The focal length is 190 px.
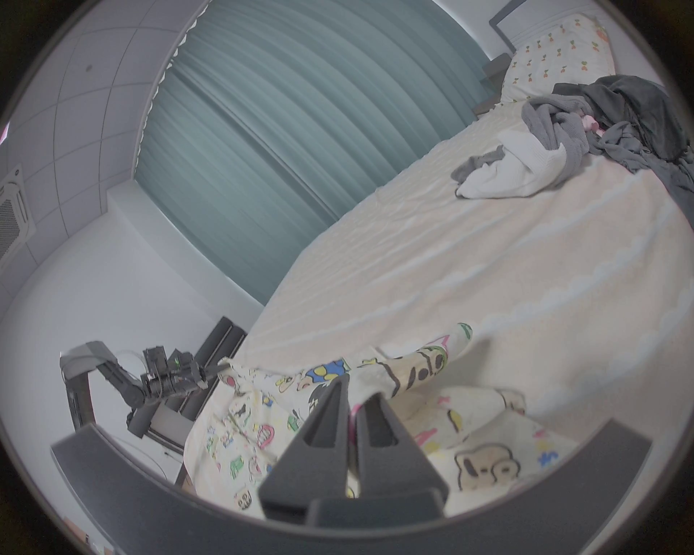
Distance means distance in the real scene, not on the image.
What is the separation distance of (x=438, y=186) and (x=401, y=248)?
9.11 inches

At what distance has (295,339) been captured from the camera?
42.1 cm

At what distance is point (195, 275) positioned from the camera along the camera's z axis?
1888mm

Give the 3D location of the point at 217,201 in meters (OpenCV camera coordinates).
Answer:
(-1.296, -0.764, 1.561)

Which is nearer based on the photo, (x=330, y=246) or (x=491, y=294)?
(x=491, y=294)

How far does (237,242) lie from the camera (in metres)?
1.845

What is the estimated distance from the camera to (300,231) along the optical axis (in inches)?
64.95

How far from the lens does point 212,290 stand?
2.003 m

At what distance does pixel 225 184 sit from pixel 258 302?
1.554 m

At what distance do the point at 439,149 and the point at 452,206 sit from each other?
2.223ft

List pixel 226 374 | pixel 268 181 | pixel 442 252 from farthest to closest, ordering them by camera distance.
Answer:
pixel 268 181
pixel 226 374
pixel 442 252

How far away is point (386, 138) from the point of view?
1.084 m

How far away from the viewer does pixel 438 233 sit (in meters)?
0.295

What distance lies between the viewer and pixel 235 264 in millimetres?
2036

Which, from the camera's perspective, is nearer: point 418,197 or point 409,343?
point 409,343

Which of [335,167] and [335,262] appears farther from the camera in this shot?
[335,167]

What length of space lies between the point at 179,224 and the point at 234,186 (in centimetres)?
114.5

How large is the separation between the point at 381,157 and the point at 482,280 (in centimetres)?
131.0

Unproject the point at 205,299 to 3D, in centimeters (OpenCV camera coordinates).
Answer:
(-170.4, 26.5, 191.7)

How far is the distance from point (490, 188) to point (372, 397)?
1.092ft

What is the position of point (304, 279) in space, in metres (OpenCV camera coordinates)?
(-0.174, 0.007, 0.762)

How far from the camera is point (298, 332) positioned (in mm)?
433

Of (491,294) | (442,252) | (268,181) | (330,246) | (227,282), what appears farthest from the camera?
(227,282)
